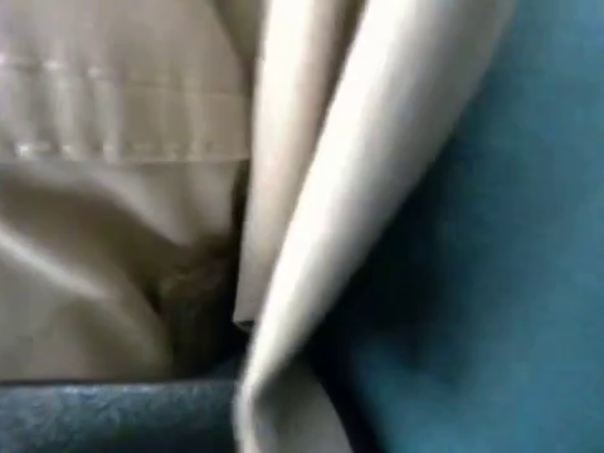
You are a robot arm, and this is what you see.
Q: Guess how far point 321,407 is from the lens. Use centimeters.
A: 7.7 centimeters
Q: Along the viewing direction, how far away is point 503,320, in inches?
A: 2.5 inches
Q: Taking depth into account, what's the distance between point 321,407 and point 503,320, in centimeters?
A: 3.7 centimeters
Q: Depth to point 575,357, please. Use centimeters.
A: 5.5 centimeters
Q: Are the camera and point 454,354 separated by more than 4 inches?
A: No
